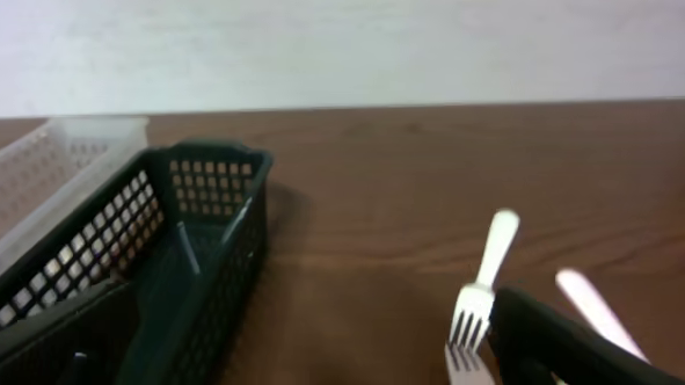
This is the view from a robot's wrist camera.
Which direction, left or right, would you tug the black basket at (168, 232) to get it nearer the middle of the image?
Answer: right
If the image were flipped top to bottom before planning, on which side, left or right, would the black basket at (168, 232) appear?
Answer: left
